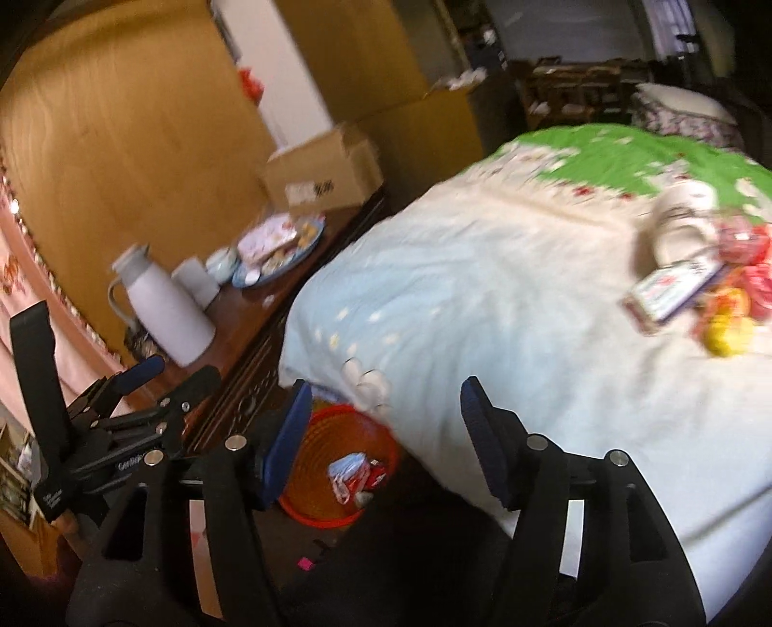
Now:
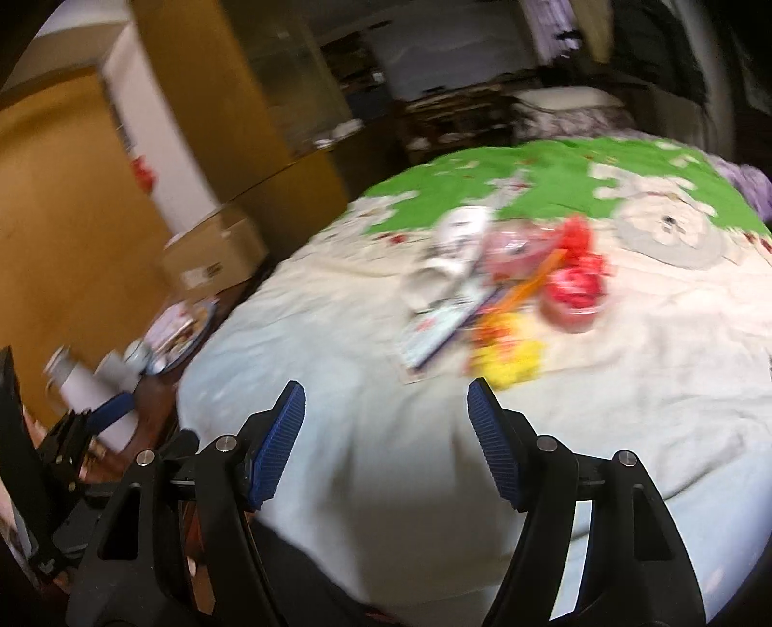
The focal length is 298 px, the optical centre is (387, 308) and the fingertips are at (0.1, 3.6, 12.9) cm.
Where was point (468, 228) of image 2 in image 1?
[704, 201]
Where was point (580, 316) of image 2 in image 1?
[767, 310]
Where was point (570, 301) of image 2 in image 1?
[762, 295]
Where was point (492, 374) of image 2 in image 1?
[726, 340]
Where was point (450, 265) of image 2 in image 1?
[707, 229]
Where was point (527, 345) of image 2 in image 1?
[747, 322]
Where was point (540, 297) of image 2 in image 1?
[745, 285]
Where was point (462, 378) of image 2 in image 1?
[689, 340]
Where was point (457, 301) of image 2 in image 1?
[693, 266]
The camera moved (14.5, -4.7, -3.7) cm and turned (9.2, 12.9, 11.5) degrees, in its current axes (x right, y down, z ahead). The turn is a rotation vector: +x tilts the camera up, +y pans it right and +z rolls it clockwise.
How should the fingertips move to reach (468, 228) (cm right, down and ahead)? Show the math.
Match in image 1: (704, 201)
Lens distortion: too large to triangulate
Depth by eye ≈ 22.8 cm
Right of the camera ≈ 6.5 cm
Down from the camera ≈ -6.4 cm
Offset = (right, down, depth) - fingertips = (6.5, -6.4, 22.8) - (0.1, 3.6, 12.9) = (6.4, -10.0, 9.9) cm
Between the fingers? no
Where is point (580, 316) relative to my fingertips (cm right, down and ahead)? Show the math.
Match in image 1: (767, 310)
Lens distortion: too large to triangulate
Depth by eye ≈ 18.8 cm
Right of the camera ≈ 14.3 cm
Down from the camera ≈ 0.6 cm
Offset = (right, down, depth) - fingertips = (14.3, 0.6, 18.8) - (0.1, 3.6, 12.9) = (14.2, -3.0, 5.9) cm
Between the fingers? no
